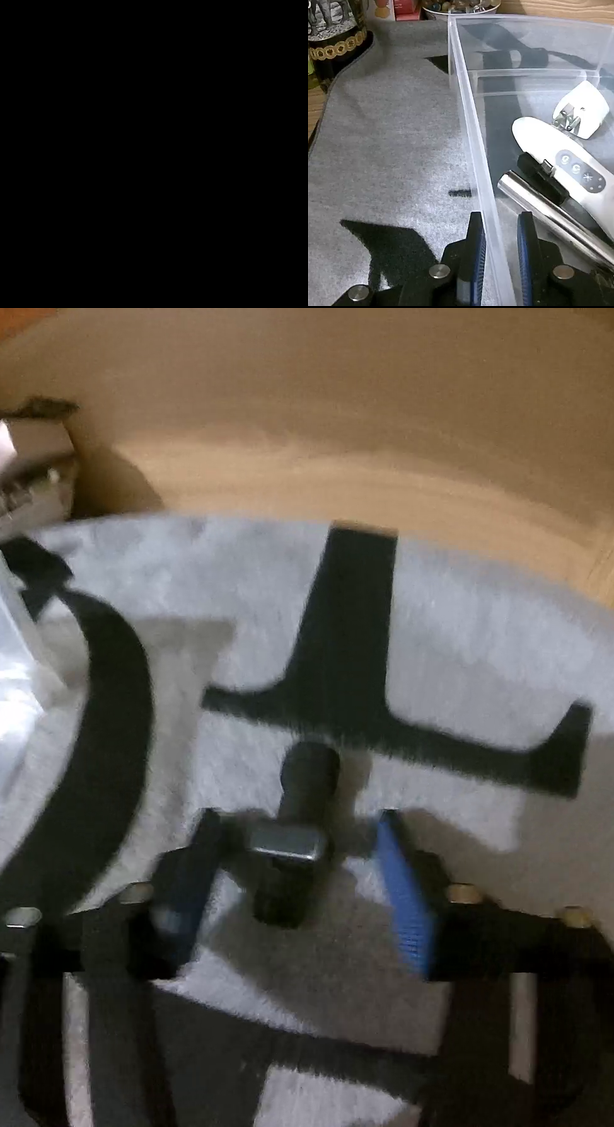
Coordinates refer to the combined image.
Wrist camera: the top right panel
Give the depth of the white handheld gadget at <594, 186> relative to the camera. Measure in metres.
approx. 0.15 m

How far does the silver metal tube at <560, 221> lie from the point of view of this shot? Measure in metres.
approx. 0.15 m

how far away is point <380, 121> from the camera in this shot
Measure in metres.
approx. 0.23 m

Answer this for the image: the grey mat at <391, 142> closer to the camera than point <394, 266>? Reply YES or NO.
NO

